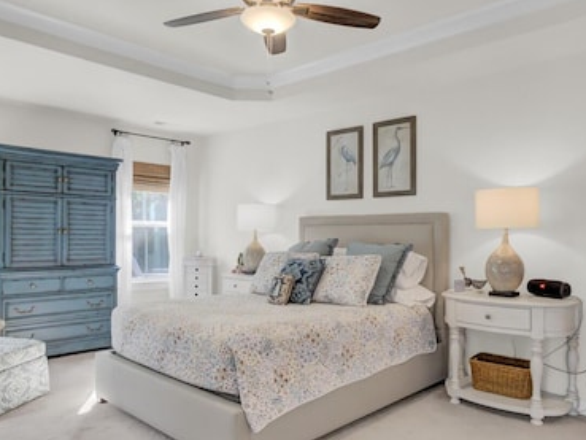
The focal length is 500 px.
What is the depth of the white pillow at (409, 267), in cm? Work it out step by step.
Endpoints: (419, 253), (403, 289)
Actual span ≈ 31.0 cm
Span in the image = sqrt((419 - 403)^2 + (289 - 253)^2) = 39 px
Distance = focal length * actual span / span in the image = 500 * 31.0 / 39 = 397.4 cm
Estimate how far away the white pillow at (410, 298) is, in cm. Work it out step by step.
Endpoints: (390, 293), (435, 297)
Actual span ≈ 34.9 cm
Span in the image = sqrt((435 - 390)^2 + (297 - 293)^2) = 45 px
Distance = focal length * actual span / span in the image = 500 * 34.9 / 45 = 387.8 cm
